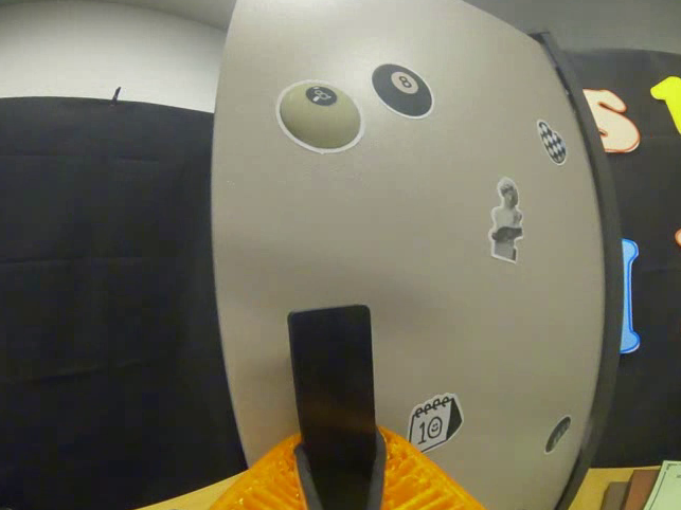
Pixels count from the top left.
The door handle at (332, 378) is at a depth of 112 mm.
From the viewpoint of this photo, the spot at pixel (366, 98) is 176 mm away.
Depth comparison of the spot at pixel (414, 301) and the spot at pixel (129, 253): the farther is the spot at pixel (129, 253).
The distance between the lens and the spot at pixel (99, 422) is 609 mm.
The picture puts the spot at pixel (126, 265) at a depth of 769 mm.
